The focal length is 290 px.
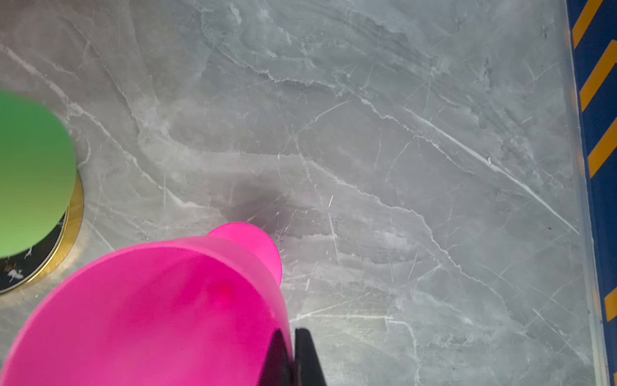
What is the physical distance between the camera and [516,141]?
1.117 ft

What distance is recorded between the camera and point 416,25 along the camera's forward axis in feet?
1.100

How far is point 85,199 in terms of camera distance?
0.928 feet

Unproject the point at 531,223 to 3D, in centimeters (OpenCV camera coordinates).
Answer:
(24.4, 3.0, 33.7)

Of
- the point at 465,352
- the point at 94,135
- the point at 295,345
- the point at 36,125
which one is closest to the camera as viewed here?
the point at 295,345

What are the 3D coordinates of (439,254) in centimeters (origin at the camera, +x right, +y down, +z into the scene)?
(13.8, 6.0, 32.3)

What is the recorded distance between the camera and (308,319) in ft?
0.994

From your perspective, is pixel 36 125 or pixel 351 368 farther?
pixel 351 368

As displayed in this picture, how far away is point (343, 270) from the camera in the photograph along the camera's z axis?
1.017 ft

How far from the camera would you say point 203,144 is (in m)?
0.299

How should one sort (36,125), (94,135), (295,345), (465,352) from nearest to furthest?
(295,345)
(36,125)
(94,135)
(465,352)

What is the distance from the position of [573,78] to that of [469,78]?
0.612ft

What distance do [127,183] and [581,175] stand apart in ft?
1.695

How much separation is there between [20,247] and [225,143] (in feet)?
0.615

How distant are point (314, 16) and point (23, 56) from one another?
314mm

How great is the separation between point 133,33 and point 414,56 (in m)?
0.312

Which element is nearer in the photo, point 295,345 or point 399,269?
point 295,345

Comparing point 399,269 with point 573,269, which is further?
point 573,269

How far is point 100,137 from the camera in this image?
0.288 m

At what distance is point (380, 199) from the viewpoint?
12.54 inches

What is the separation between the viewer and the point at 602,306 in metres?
0.390

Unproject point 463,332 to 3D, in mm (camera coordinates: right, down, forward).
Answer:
(160, 135, 321)

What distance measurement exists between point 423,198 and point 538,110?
169 mm
